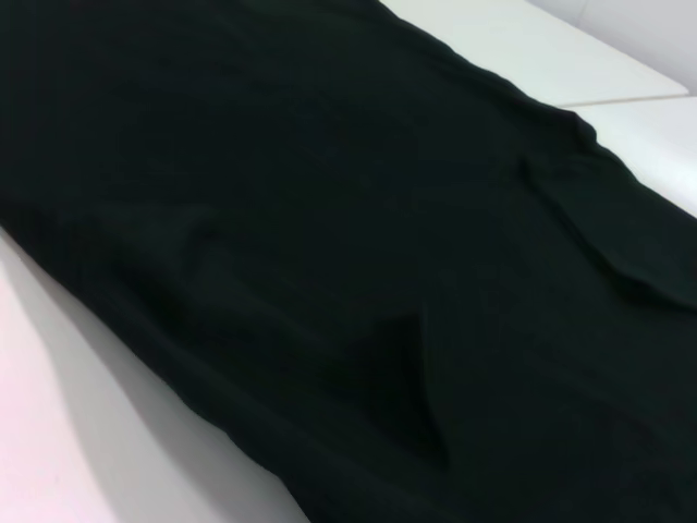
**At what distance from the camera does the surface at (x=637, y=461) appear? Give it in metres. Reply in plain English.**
The estimated depth of the surface at (x=637, y=461) from the camera is 0.301 m.

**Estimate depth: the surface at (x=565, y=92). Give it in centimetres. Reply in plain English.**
The camera sees the surface at (x=565, y=92) at a depth of 73.2 cm.

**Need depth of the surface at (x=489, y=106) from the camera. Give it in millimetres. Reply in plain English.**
The camera is separated from the surface at (x=489, y=106) by 603 mm.

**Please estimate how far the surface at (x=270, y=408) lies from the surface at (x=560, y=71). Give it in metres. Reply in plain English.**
In the real scene, the surface at (x=270, y=408) and the surface at (x=560, y=71) are separated by 0.663 m, point to point.

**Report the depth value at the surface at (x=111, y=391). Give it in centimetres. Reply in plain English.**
The surface at (x=111, y=391) lies at roughly 25.4 cm from the camera.

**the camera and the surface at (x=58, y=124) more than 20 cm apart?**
yes

